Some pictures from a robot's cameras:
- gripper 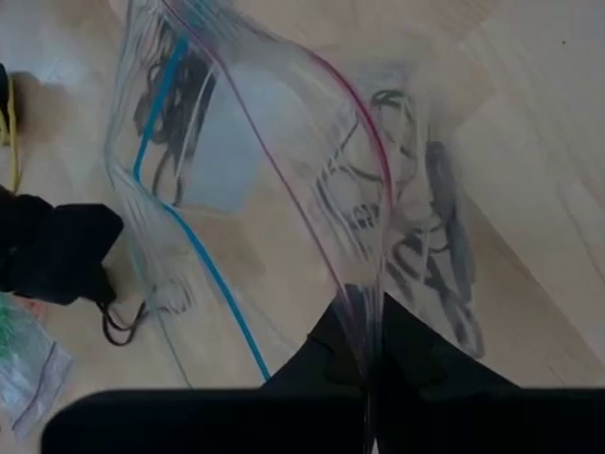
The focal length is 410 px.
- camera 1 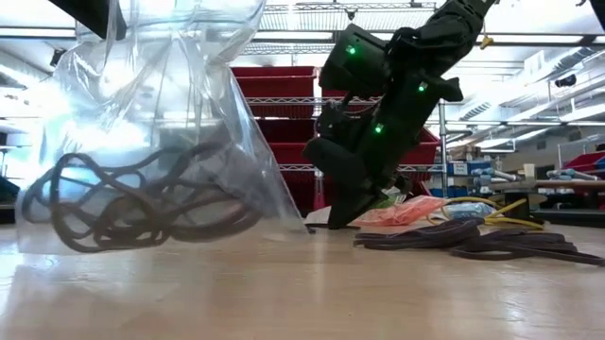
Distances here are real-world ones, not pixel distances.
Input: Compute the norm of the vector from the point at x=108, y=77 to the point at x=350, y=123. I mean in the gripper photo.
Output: 23.5 cm
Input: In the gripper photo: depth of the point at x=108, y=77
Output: 35.6 cm
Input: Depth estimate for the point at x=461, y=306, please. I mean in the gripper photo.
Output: 20.6 cm
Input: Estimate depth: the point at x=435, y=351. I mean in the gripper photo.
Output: 6.7 cm
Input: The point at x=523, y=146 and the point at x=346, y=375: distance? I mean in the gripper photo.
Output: 17.9 cm
